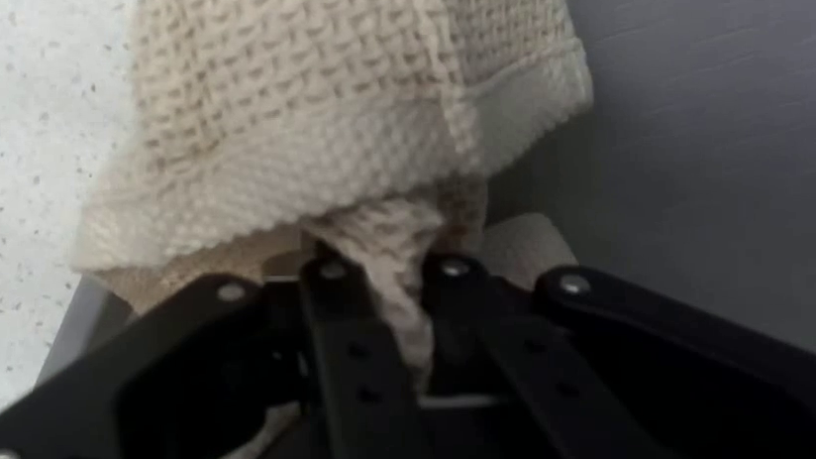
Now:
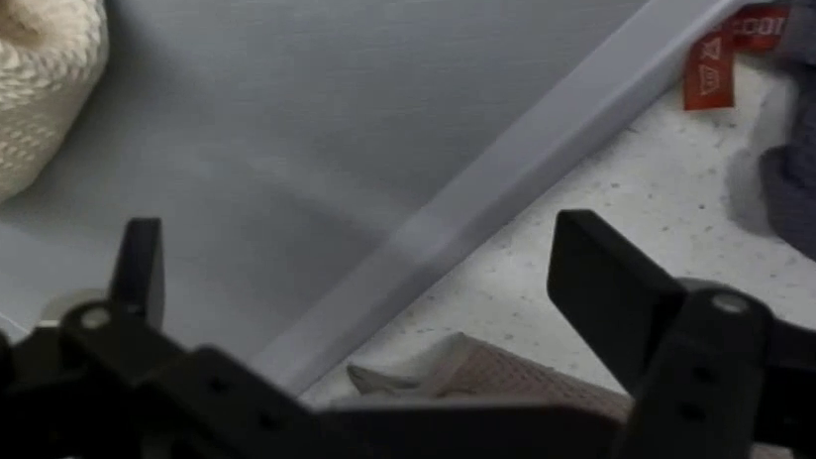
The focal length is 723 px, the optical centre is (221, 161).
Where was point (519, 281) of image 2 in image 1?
out of view
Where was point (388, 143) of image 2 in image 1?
out of view
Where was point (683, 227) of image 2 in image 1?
out of view
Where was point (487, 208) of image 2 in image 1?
out of view
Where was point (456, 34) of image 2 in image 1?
out of view
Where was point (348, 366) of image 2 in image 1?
out of view
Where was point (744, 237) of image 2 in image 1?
out of view
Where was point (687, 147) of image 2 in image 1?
out of view
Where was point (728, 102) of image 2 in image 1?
out of view
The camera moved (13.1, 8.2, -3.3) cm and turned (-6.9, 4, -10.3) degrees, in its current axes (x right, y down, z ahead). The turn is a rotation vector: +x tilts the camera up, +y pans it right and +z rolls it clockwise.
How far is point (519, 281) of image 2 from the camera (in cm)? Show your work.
In image 1: out of view, so can't triangulate
Depth by eye ≈ 29.9 cm
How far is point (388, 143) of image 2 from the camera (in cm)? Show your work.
In image 1: out of view, so can't triangulate
Depth by eye ≈ 27.9 cm
